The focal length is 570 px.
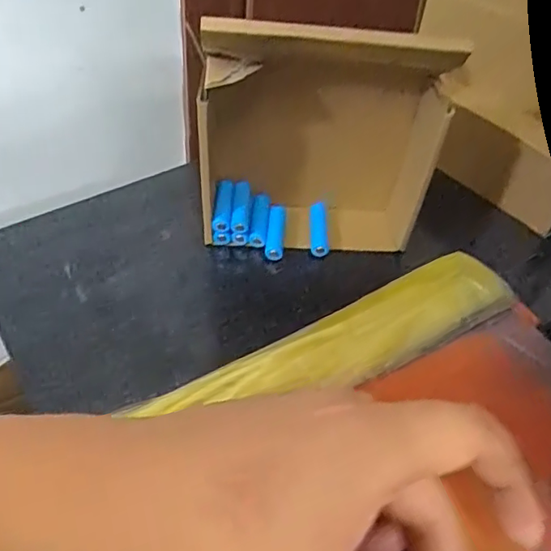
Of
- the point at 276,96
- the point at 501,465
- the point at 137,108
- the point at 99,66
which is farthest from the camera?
the point at 137,108

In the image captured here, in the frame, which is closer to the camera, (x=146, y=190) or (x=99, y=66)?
(x=146, y=190)

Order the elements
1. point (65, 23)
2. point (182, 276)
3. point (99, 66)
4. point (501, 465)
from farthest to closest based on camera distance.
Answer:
point (99, 66), point (65, 23), point (182, 276), point (501, 465)

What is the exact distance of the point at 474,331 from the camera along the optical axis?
0.277 metres

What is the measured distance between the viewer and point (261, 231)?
45.4 cm

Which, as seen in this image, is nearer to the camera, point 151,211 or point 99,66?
point 151,211

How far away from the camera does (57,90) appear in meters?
0.688

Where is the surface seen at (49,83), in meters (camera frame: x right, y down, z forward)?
(-0.268, -0.228, 0.674)

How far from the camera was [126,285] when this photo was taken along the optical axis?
0.424 metres

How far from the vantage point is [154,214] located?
0.469 meters

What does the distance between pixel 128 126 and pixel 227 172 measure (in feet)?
1.282

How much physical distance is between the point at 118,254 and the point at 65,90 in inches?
14.07

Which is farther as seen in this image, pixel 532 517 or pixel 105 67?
pixel 105 67

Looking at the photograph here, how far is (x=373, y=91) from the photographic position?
1.329 ft

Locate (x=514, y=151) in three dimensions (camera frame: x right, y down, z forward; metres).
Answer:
(0.195, -0.101, 0.461)

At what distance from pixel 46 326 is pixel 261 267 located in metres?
0.164

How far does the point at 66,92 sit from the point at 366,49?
1.573 feet

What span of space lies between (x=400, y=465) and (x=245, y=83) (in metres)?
0.285

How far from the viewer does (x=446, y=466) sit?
167 mm

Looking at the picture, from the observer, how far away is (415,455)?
0.161 meters

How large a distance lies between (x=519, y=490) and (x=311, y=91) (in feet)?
0.980

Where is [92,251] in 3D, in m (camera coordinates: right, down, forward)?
(-0.141, -0.018, 0.438)

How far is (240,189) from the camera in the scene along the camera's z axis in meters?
0.458
